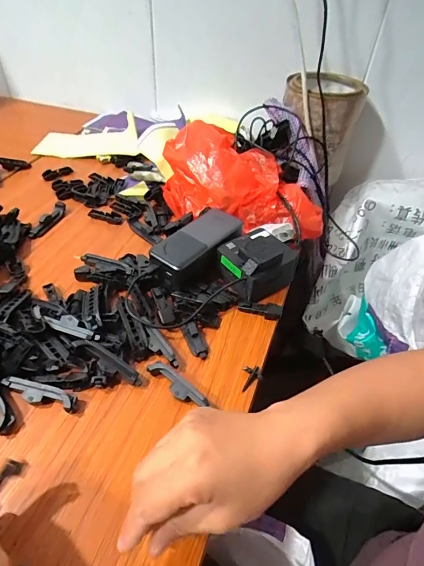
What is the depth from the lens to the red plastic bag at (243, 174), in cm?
53.5
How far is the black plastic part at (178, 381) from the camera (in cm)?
34.5
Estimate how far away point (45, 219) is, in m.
0.517
